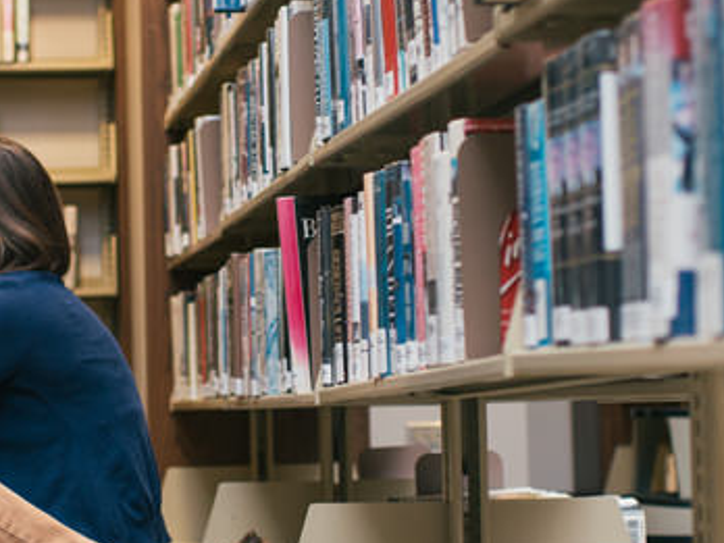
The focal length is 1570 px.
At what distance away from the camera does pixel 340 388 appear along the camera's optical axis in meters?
2.29

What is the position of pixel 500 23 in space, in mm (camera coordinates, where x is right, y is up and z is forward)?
(139, 252, 1627)

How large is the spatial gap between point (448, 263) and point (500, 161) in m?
0.13

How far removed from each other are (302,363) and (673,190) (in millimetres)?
1505

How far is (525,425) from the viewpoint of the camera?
5.07m

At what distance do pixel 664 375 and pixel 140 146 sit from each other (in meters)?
3.38

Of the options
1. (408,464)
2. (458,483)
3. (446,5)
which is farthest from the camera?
(408,464)

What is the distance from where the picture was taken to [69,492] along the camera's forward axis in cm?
236

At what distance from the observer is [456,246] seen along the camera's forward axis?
181cm

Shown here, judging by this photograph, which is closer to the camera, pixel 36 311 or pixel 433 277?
pixel 433 277

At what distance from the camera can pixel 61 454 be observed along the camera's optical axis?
2383 millimetres

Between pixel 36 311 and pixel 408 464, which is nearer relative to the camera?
pixel 36 311

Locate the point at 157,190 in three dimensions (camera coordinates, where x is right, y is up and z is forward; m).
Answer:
(-0.60, 0.24, 4.54)

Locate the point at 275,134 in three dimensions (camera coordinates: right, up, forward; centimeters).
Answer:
(-16, 25, 292)

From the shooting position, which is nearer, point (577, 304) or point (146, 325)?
point (577, 304)

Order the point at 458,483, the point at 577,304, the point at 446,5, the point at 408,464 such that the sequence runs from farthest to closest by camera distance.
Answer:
1. the point at 408,464
2. the point at 458,483
3. the point at 446,5
4. the point at 577,304

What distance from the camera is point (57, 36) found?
5.47m

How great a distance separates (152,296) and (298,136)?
196 cm

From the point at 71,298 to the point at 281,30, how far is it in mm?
660

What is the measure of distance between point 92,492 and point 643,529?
1.38 m

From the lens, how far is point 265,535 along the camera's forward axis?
3.55m

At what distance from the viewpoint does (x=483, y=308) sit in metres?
1.81

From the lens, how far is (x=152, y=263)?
15.1 feet
